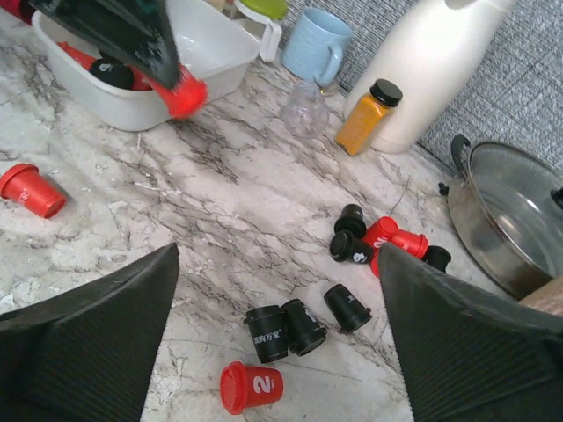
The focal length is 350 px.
Question: From the camera's view, to catch the blue mug before it topples sideways into the lone red capsule at x=31, y=189, put the support on its left or right side?
(1) left
(2) right
Answer: (1)

Question: If the arm slides the blue mug to the left in the image, does that move it toward or away from the held red capsule at x=192, y=95?
(1) away from
(2) toward
Answer: (2)

Question: Which direction, right or left, would you tug the held red capsule at x=192, y=95 to get it farther from the middle of the image?
(1) left
(2) right
Answer: (1)

Question: A hand sweeping in sideways from the right side of the frame would come level with which one first, the amber bottle at x=365, y=119 or the lone red capsule at x=31, y=189?
(1) the lone red capsule
(2) the amber bottle
Answer: (2)

Question: Trimming the picture strip by strip from its bottom, does the lone red capsule at x=31, y=189 survive longer than the blue mug?
(1) yes
(2) no
Answer: (2)

Question: If the image were mirrored left to right before planning, on which side, left or right, would the white jug appear?
(1) left
(2) right
Answer: (1)

